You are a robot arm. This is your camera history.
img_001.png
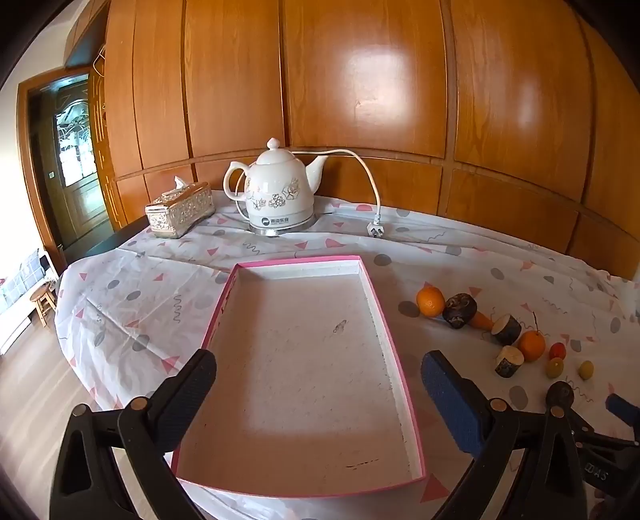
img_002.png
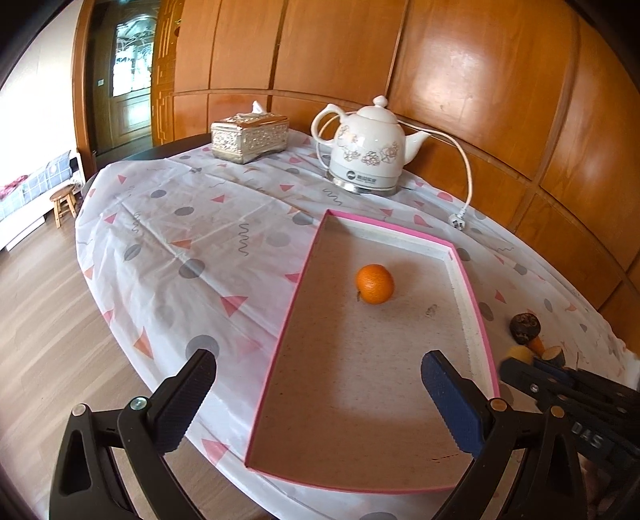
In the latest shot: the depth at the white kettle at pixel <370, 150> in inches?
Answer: I'd say 15.2 inches.
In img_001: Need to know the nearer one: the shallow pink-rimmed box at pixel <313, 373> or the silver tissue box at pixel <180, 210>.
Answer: The closer one is the shallow pink-rimmed box.
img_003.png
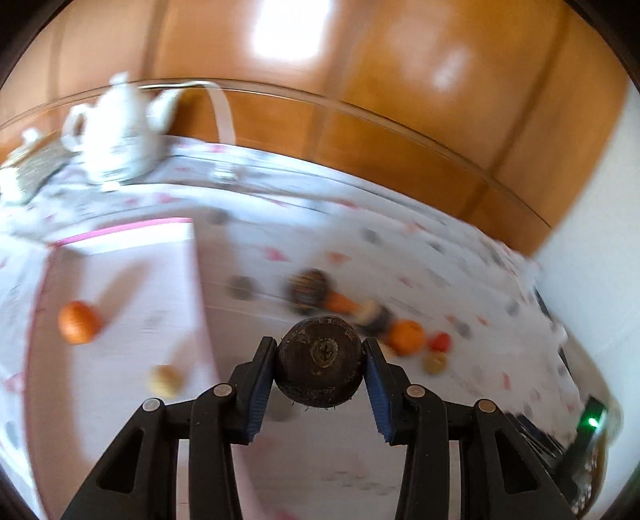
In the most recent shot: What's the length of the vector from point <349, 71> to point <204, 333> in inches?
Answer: That's roughly 17.3 inches.
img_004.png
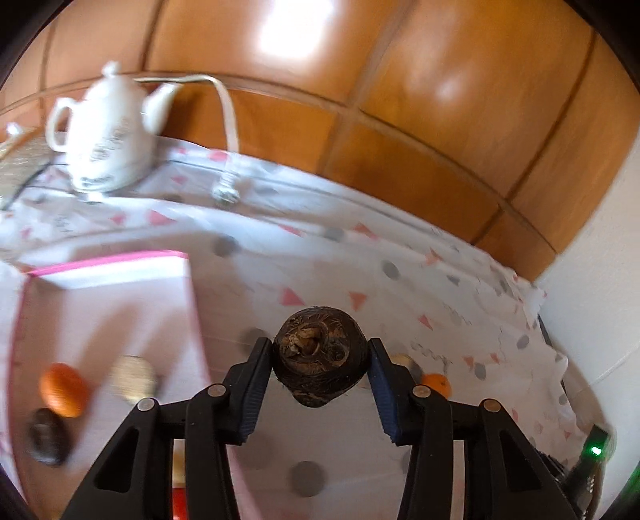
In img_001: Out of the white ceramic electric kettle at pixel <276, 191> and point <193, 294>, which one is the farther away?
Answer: The farther one is the white ceramic electric kettle at pixel <276, 191>.
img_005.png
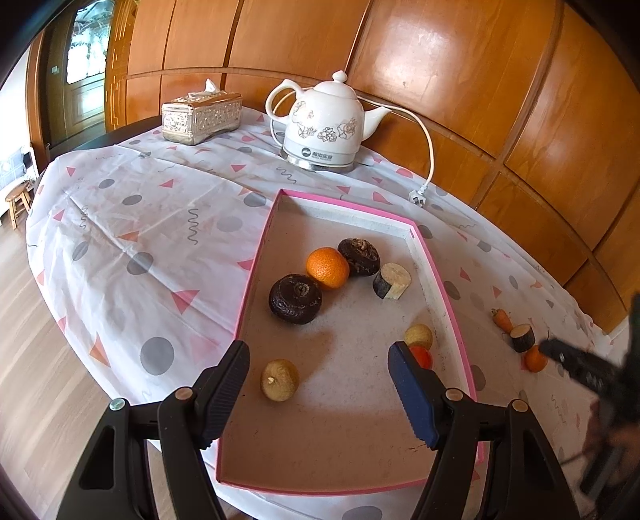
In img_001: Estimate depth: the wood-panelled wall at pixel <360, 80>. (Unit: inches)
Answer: Close to 15.5 inches.
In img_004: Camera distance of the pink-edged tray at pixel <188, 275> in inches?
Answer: 7.2 inches.
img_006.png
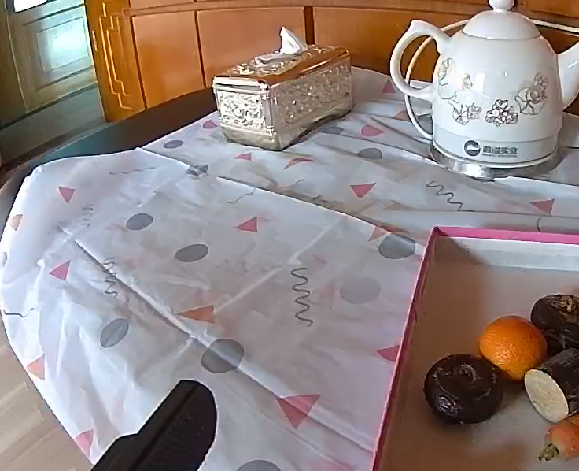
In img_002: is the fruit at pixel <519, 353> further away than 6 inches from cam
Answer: yes
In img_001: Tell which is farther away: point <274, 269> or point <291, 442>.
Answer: Point <274, 269> is further away.
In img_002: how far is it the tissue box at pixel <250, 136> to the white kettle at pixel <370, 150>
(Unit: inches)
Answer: Straight line: 10.4 inches.
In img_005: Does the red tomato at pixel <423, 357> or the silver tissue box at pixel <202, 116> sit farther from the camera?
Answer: The silver tissue box is more distant.
